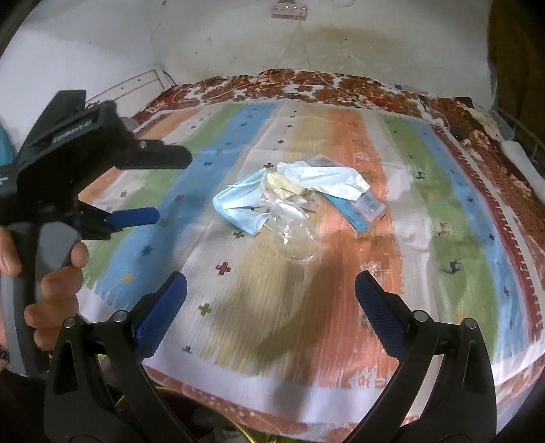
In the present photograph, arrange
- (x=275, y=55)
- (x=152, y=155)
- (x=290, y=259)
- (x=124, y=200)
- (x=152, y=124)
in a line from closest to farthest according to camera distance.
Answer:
(x=152, y=155) → (x=290, y=259) → (x=124, y=200) → (x=152, y=124) → (x=275, y=55)

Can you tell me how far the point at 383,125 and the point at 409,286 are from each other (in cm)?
55.8

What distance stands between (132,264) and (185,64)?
1.36 meters

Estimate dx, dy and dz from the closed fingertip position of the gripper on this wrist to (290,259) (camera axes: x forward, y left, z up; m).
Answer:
(0.134, -0.025, -0.019)

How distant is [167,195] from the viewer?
38.2 cm

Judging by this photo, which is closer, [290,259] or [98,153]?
[98,153]

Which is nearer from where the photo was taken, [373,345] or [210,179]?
[373,345]

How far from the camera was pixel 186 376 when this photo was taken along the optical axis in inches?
6.40

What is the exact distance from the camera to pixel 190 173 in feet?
1.40

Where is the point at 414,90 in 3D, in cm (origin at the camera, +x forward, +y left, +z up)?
(72.8, -72.6, 63.3)

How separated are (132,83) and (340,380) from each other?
1565 millimetres

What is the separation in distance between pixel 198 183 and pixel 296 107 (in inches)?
18.98

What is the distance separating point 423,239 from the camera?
26.1 cm

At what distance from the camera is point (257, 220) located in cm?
30.5

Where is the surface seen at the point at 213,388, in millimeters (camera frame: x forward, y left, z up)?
(154, 58, -178)

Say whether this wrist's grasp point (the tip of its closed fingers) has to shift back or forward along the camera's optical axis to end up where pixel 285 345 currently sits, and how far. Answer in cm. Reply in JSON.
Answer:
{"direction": "forward", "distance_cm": 5.2}

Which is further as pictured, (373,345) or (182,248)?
(182,248)

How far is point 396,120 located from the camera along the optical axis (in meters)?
0.60

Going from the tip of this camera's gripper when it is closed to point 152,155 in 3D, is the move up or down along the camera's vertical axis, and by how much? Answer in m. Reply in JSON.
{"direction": "up", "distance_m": 0.073}

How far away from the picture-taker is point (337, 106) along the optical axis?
2.314 feet

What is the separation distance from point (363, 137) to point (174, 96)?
1.09m

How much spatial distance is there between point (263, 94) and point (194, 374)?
97.6cm

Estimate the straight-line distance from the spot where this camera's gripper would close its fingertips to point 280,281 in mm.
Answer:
119

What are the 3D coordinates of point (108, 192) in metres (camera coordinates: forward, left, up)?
(0.422, 0.422, 0.060)

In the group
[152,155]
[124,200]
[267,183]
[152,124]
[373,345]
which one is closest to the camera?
[152,155]

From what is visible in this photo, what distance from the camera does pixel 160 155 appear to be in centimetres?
11.4

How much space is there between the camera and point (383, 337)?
7.3 centimetres
